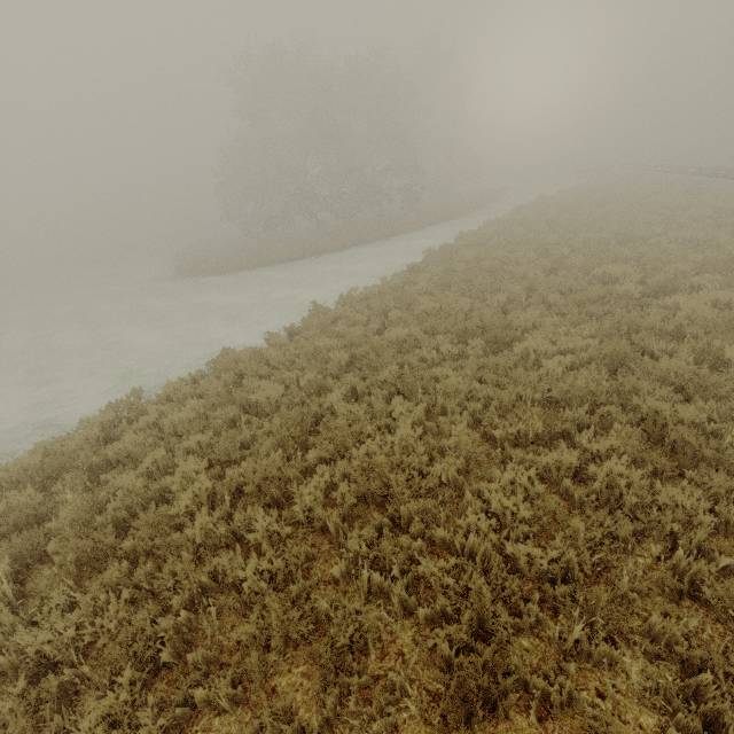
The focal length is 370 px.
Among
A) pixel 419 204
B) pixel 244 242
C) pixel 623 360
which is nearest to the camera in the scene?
pixel 623 360

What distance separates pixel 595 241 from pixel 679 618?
14.4 meters

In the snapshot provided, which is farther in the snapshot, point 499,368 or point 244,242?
point 244,242

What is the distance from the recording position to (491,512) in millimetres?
4480

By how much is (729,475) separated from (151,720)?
21.5 ft

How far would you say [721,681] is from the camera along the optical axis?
2684mm

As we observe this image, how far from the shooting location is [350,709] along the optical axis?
118 inches

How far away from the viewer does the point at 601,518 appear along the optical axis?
3752mm

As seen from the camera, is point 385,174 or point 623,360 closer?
point 623,360

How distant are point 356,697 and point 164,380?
403 inches

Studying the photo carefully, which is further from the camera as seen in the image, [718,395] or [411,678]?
[718,395]

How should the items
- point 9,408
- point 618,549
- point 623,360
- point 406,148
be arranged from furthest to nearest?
point 406,148, point 9,408, point 623,360, point 618,549

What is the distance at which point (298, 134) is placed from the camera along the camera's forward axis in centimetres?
3488

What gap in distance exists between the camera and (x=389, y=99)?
34.9 metres

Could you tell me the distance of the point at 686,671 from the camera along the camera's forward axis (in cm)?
298

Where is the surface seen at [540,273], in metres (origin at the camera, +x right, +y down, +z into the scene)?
(5.71, -3.07, 12.06)

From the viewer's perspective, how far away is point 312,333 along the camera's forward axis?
1076cm

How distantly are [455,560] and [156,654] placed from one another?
3.08 meters

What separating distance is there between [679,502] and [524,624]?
207 cm

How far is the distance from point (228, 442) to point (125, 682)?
3.79 meters
